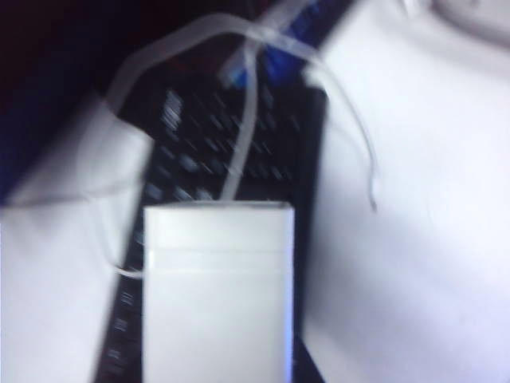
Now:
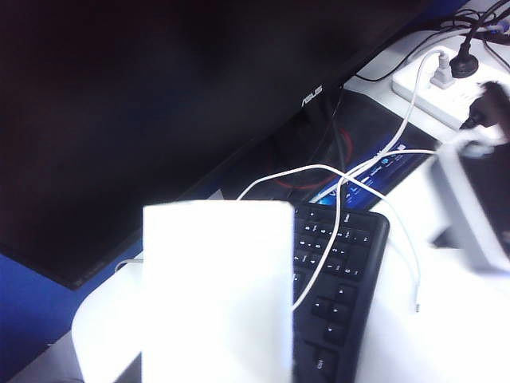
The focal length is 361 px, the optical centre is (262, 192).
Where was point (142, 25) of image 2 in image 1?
out of view
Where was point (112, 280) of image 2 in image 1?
out of view
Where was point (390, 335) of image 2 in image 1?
[341, 245]
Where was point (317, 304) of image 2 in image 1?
hidden
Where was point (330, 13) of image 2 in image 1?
out of view
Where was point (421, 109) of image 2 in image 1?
out of view
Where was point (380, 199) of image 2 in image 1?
[314, 64]
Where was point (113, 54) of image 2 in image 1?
out of view
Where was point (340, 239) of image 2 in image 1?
[262, 130]
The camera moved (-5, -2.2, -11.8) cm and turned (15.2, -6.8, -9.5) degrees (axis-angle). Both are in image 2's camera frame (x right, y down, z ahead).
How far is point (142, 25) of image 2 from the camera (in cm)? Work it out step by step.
Match in image 1: out of view, so can't triangulate
Estimated depth ≈ 25.0 cm
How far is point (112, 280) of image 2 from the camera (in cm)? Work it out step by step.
Match in image 1: out of view, so can't triangulate
Estimated depth ≈ 51.0 cm
